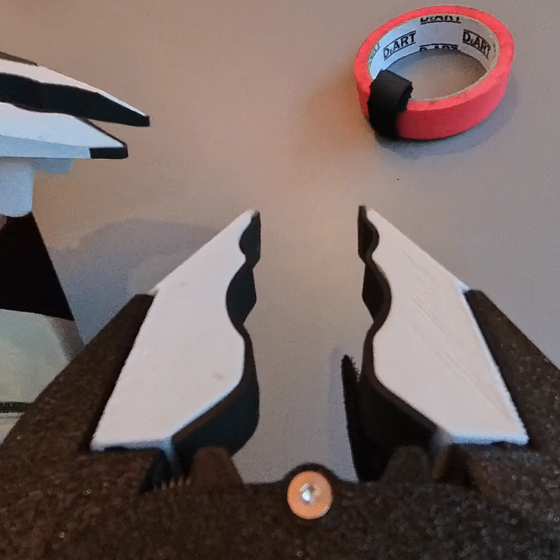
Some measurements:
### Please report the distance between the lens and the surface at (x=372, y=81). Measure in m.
0.219 m.

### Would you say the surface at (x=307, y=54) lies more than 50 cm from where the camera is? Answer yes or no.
no

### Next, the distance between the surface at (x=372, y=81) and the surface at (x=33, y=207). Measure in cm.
Just about 29.6 cm.

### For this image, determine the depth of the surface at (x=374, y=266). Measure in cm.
Its depth is about 10.1 cm.

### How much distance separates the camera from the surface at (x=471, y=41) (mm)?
It's 236 mm away.

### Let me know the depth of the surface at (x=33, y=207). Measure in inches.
The depth is 13.4 in.

